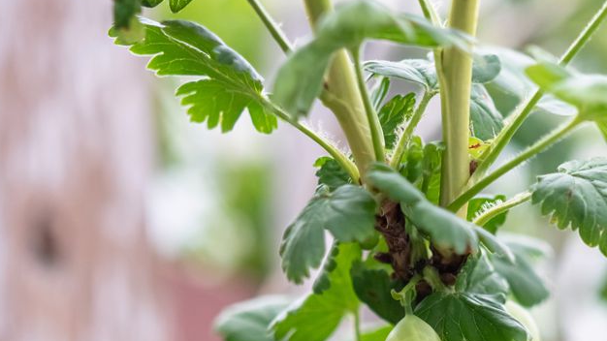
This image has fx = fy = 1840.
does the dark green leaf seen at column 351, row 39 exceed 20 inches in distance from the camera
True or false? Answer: false
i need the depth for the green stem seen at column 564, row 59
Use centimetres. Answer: Around 29.3 centimetres.
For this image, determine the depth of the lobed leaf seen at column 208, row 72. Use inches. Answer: Depth: 11.9 inches.
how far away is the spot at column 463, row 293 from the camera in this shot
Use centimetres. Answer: Approximately 29.3 centimetres.
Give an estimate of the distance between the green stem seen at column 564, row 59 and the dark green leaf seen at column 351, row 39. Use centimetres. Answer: It's about 4.1 centimetres.
